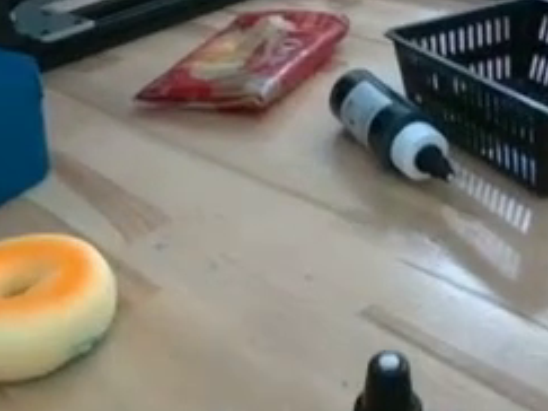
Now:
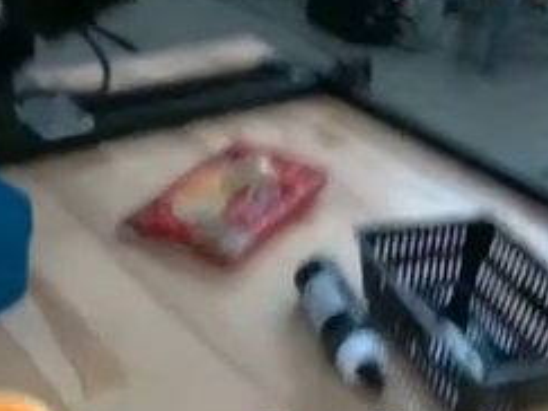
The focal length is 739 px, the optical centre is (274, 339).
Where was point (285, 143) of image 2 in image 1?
[296, 8]
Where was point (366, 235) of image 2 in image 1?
[400, 33]
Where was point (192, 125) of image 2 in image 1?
[198, 19]
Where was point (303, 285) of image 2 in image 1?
[340, 104]
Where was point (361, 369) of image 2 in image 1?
[421, 158]
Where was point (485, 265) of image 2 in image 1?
[538, 55]
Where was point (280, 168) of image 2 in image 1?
[295, 22]
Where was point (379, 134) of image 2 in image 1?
out of view
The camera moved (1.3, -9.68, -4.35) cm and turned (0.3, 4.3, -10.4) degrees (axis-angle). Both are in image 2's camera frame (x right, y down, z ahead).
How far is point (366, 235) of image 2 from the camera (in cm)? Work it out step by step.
In image 1: (400, 33)
Lens distortion: small
Without the rotation = (400, 33) rotated by (-0.3, -4.3, 10.4) degrees = (395, 64)
Disparity in y = 64 − 235 = -171 px
Pixels from centre = 64 − 339 = -275 px
Depth = (focal length × move down − pixels from centre × move ahead) / disparity = (739 × (-9.68) − (-275) × (-4.35)) / (-171) = (-7153.52 − 1196.25) / (-171) = -8349.77 / (-171) = 48.8 cm
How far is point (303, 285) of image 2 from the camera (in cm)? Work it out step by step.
In image 1: (340, 104)
Lens distortion: small
Without the rotation = (340, 104) rotated by (-0.3, -4.3, 10.4) degrees = (325, 120)
Disparity in y = 120 − 285 = -165 px
Pixels from centre = 120 − 339 = -219 px
Depth = (focal length × move down − pixels from centre × move ahead) / disparity = (739 × (-9.68) − (-219) × (-4.35)) / (-165) = (-7153.52 − 952.65) / (-165) = -8106.17 / (-165) = 49.1 cm
